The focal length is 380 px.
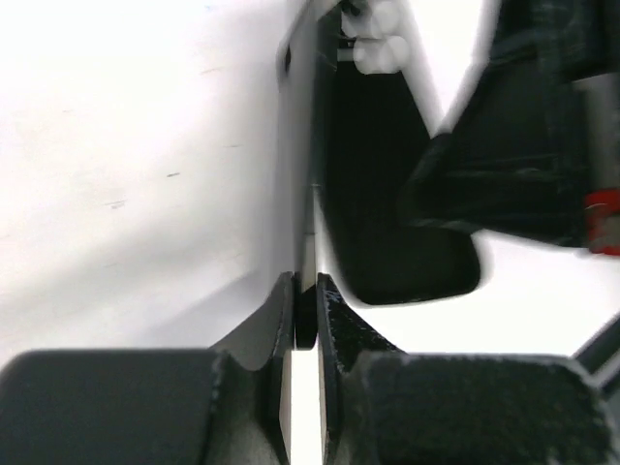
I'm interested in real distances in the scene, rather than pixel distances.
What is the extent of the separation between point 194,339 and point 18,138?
12.8 cm

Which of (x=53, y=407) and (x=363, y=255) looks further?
(x=363, y=255)

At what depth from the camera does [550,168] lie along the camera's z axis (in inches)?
4.60

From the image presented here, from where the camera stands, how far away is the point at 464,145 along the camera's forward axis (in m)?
0.14

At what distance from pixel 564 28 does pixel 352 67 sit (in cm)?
13.7

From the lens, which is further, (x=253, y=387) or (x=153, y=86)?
(x=153, y=86)

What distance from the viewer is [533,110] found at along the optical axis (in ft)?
0.38

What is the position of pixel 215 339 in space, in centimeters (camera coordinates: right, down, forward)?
(-5.0, 5.2, 19.5)

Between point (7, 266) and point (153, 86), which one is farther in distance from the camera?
point (153, 86)

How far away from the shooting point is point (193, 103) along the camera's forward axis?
0.661ft

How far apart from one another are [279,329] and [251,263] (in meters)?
0.12

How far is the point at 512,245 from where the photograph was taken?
9.79 inches

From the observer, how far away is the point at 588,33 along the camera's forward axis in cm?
9.8

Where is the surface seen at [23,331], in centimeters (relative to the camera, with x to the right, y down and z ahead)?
(-13.3, 4.3, 17.3)

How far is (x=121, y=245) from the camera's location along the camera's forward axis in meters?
0.19

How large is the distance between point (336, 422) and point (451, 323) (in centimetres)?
19.5

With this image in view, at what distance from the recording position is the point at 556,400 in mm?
31

